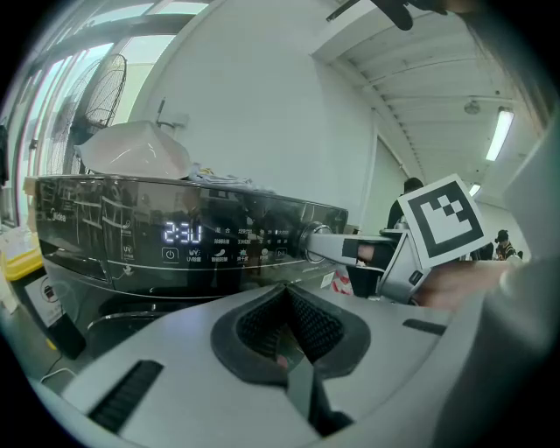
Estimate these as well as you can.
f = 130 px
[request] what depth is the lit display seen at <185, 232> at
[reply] About 11.6 centimeters
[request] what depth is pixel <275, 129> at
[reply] About 82.6 centimeters
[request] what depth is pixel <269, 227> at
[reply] About 16.3 centimeters
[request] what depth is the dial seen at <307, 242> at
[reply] About 17.6 centimeters
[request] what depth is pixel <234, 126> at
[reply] About 70.0 centimeters
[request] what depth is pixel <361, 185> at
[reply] About 148.1 centimeters
